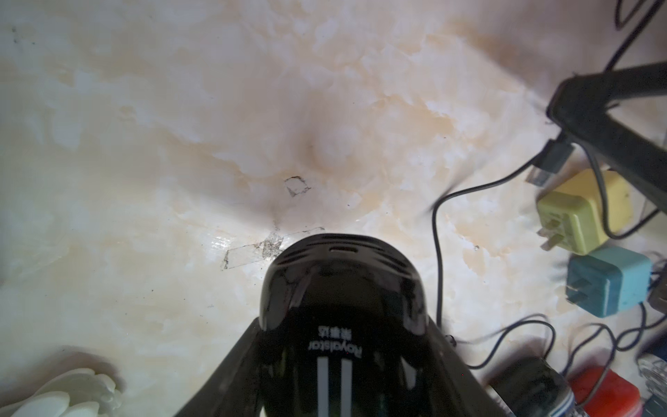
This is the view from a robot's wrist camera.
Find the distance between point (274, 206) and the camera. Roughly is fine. The camera is 14 cm from point (274, 206).
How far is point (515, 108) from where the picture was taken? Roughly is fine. Roughly 16 cm.
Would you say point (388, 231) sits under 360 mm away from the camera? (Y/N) Y
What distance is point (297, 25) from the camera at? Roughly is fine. 12 cm.
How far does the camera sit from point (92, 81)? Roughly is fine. The camera is 11 cm from point (92, 81).
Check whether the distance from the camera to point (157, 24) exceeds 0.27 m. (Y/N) N
